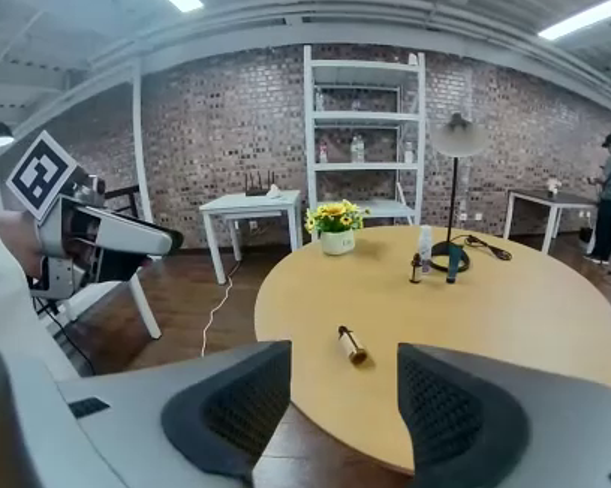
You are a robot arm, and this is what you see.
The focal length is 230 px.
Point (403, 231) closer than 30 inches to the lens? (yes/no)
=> no
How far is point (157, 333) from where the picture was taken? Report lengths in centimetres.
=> Looks like 149.5 centimetres.
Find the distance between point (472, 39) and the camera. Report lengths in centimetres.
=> 160.5 centimetres or so.
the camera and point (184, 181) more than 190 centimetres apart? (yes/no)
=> yes
